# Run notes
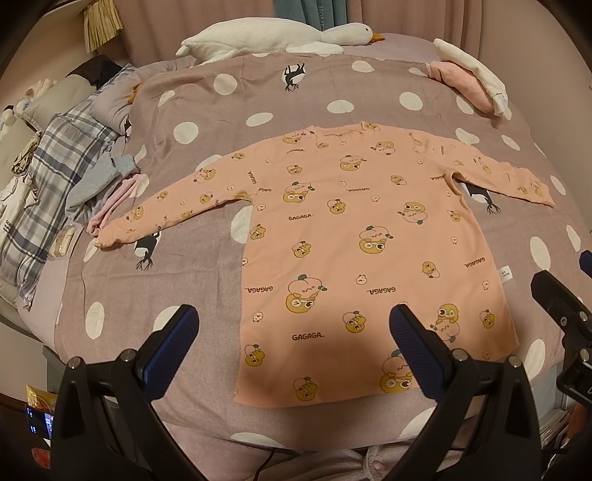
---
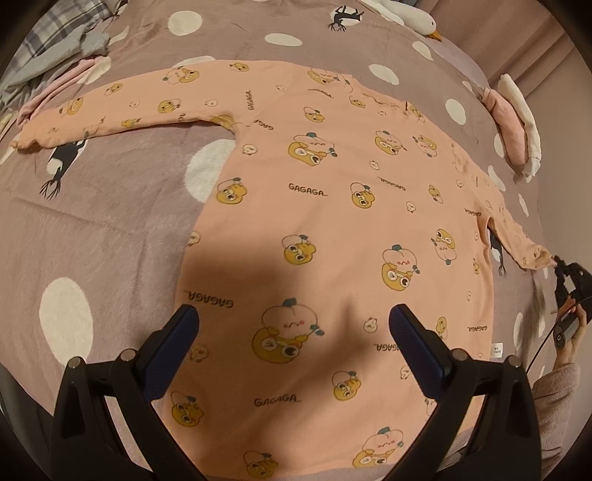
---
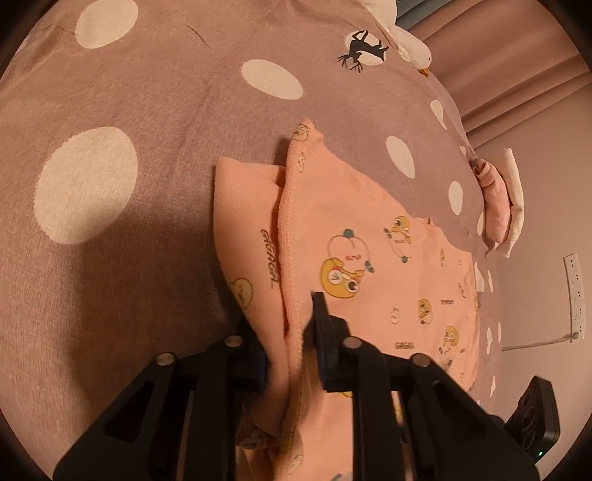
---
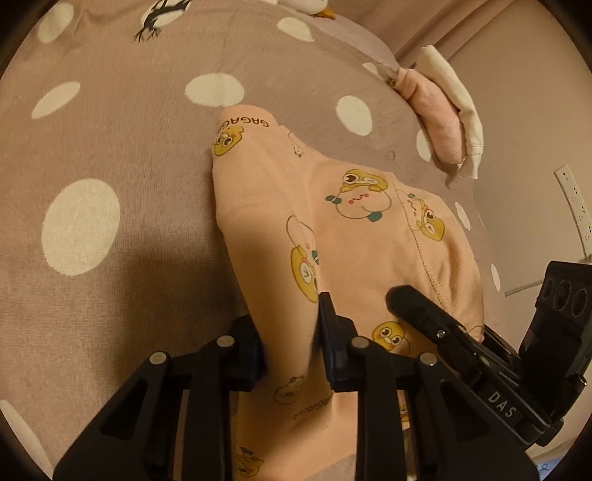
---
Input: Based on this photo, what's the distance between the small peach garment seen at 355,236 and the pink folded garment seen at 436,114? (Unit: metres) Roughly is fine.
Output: 0.36 m
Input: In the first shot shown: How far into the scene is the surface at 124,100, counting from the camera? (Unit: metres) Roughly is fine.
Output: 0.59 m
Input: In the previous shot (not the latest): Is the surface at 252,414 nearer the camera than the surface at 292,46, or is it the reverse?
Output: the surface at 252,414
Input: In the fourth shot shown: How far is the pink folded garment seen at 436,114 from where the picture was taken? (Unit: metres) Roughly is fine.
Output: 0.31 m
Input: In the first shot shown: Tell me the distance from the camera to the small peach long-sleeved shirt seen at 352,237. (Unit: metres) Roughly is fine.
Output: 0.29 m
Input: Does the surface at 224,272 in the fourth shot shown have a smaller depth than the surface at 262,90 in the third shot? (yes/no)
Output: yes
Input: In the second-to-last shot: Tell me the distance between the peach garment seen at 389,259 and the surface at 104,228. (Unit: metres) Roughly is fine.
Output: 0.19 m
